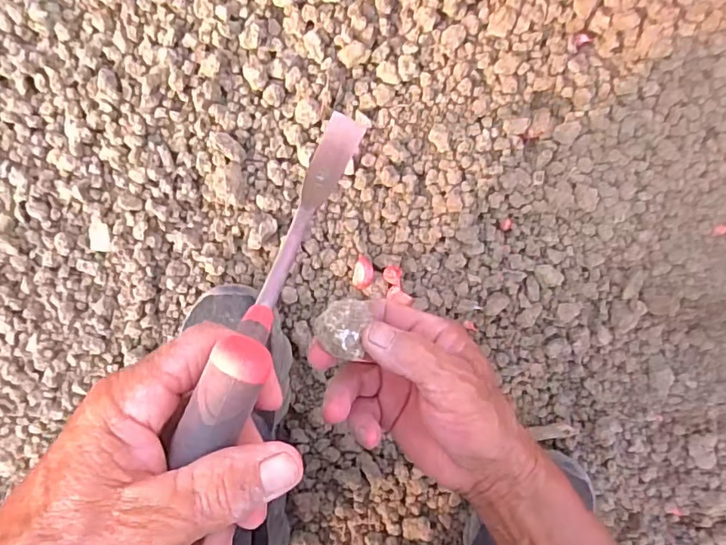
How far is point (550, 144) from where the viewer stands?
1.592 ft

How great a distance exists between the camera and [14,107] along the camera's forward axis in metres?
0.468

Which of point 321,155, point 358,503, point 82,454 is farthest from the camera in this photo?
point 358,503

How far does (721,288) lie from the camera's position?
0.474 metres

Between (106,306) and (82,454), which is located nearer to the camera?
(82,454)

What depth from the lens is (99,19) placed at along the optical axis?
0.465 meters

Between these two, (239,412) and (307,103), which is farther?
(307,103)

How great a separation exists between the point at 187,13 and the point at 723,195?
50.8 centimetres

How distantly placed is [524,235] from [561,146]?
0.292ft

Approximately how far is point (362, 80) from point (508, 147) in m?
0.145

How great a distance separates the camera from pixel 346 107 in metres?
0.474

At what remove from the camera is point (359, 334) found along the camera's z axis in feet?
0.958

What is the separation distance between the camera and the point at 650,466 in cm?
50.0

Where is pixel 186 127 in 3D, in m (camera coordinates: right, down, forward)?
(-0.160, -0.130, 0.477)

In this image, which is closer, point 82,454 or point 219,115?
point 82,454

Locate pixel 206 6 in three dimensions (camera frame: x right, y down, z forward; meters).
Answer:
(-0.136, -0.230, 0.458)

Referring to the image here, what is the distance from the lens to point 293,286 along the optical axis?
1.590 ft

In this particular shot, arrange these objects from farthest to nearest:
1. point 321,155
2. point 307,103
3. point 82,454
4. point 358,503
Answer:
point 358,503
point 307,103
point 321,155
point 82,454

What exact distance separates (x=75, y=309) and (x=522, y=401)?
42.2cm

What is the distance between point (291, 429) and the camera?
1.629ft

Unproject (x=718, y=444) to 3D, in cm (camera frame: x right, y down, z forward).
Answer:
(33.4, 16.2, 49.8)

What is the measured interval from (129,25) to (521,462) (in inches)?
18.46
